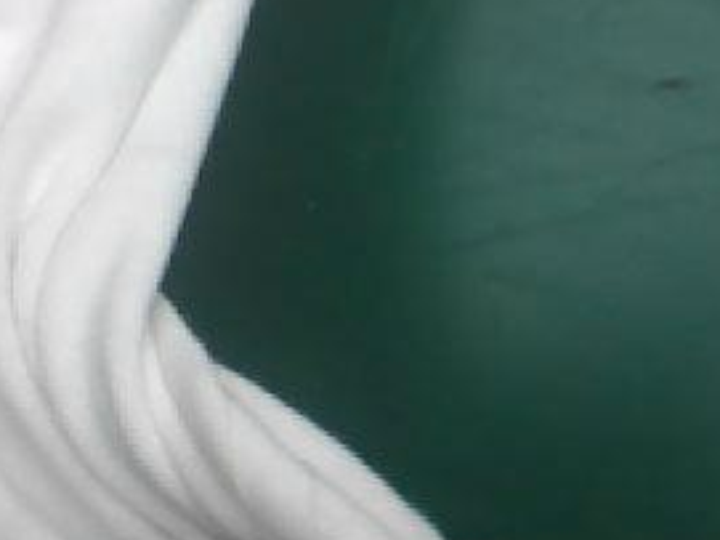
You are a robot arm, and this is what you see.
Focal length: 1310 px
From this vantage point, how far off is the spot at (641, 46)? 199 mm.
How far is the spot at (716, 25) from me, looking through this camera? 197 mm.
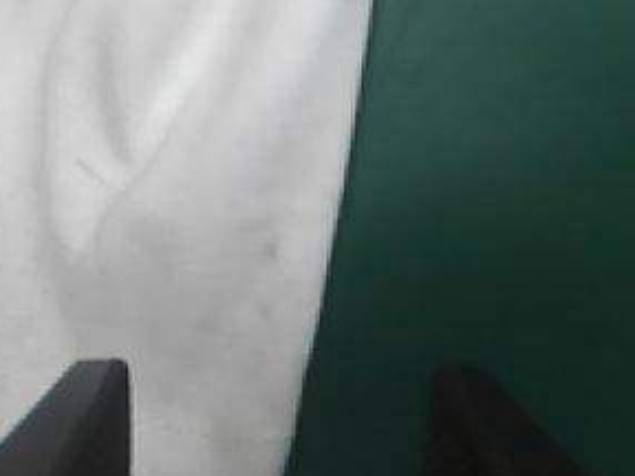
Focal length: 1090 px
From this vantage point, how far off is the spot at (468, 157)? 145 mm.
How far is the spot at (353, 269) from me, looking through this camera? 153 mm.
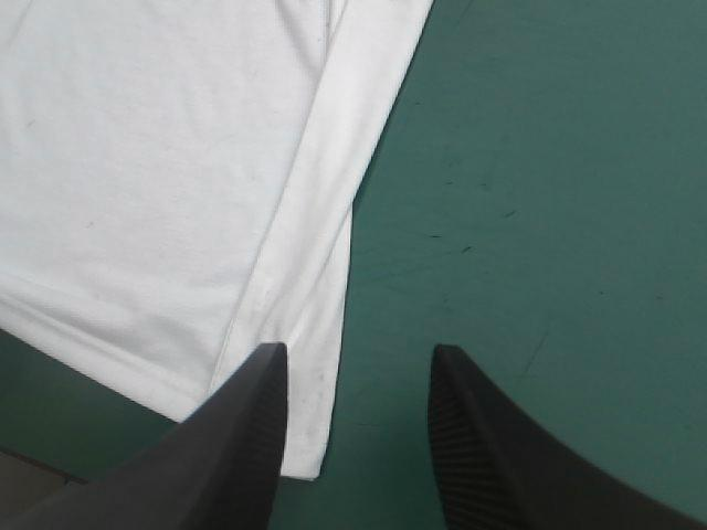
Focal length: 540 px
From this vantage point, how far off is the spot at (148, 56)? 371 mm.
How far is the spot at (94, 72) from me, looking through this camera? 373 mm.
